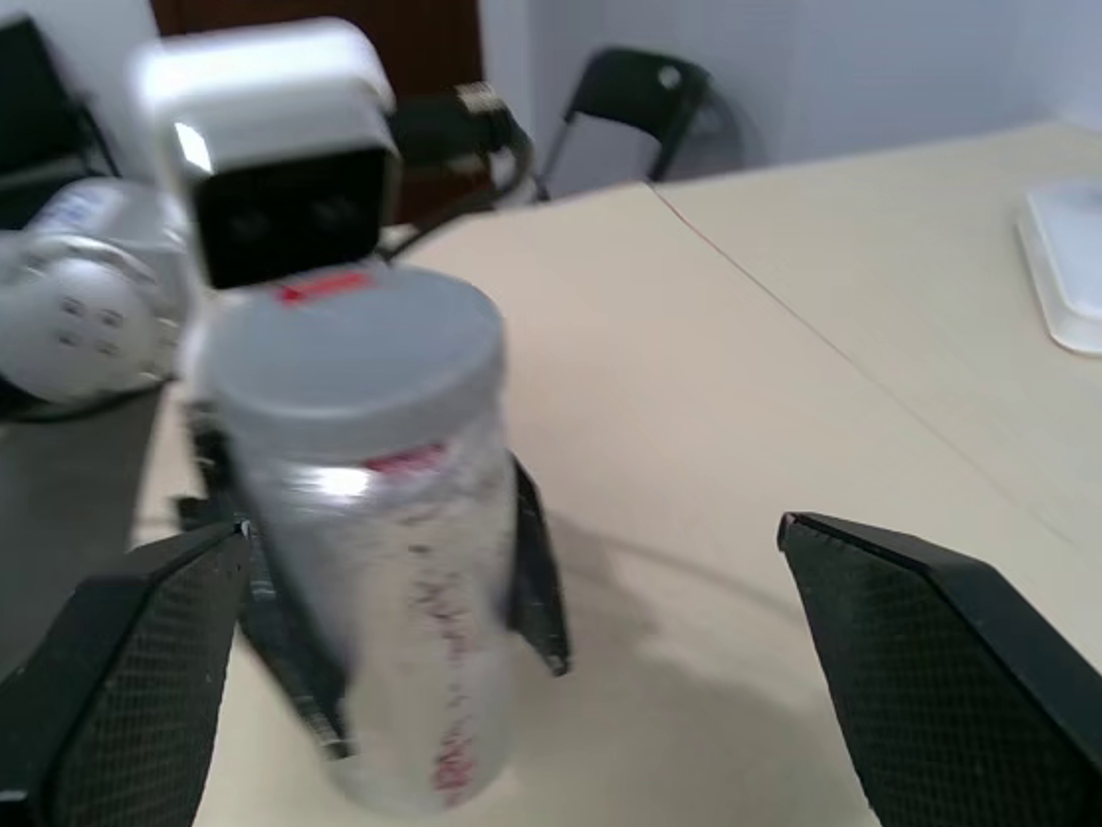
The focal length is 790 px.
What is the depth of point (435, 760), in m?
0.160
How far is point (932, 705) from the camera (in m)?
0.071
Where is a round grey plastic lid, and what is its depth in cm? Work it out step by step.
Pixel: (363, 365)
Opposite edges: (207, 382), (502, 347)
Span in pixels = sqrt((502 - 207)^2 + (382 - 347)^2) = 297 px
Actual span ≈ 4.7 cm
Depth = focal length * actual span / span in pixels = 790 * 4.7 / 297 = 12.5 cm
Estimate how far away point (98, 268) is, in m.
0.234
